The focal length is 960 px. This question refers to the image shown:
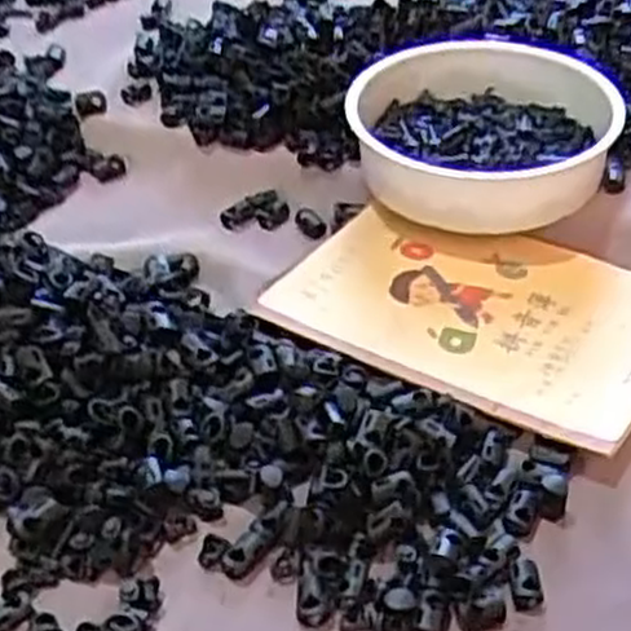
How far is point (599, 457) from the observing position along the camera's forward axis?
17.13 inches

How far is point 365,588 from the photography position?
0.39 m

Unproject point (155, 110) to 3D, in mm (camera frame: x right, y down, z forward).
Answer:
(-102, -133, 679)

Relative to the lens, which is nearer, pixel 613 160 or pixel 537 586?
pixel 537 586

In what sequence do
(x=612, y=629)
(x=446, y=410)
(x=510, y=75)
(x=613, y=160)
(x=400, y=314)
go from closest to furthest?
(x=612, y=629) < (x=446, y=410) < (x=400, y=314) < (x=613, y=160) < (x=510, y=75)

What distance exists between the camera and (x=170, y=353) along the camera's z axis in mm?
484

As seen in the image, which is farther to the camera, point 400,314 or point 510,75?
point 510,75

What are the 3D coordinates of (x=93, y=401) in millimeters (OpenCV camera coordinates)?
(-100, 41, 458)

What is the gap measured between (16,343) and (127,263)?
114mm

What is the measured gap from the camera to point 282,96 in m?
0.64

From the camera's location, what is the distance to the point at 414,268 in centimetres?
55.0

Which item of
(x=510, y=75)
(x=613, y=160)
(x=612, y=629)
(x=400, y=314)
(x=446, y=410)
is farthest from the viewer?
(x=510, y=75)

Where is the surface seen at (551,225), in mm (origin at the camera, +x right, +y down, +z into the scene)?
(138, -52, 558)

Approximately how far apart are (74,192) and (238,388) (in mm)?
244

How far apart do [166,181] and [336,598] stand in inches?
13.49

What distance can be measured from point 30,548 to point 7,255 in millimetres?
165

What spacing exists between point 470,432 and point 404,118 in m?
0.24

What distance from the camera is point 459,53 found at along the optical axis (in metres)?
0.65

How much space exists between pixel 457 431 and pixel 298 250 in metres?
0.19

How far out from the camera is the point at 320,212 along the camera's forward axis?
60.4 centimetres

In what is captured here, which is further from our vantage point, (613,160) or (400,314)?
(613,160)

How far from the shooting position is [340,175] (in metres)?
0.62

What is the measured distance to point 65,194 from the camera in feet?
2.15
